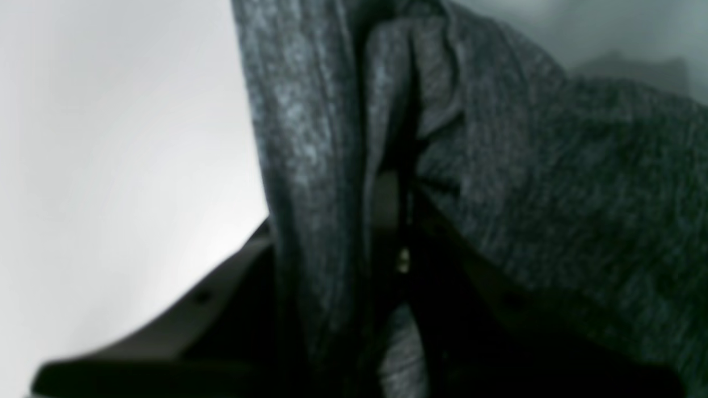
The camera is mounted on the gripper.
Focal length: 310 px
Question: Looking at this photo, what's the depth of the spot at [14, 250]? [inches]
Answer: 6.1 in

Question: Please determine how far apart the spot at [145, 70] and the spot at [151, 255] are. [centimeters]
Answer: 8.3 cm

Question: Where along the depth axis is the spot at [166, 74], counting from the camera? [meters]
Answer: 0.125 m

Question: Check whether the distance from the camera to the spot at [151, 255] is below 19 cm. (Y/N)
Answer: Y

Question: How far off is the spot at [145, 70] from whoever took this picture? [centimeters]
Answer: 12.5 cm

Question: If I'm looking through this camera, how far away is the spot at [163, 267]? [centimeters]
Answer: 14.9 cm

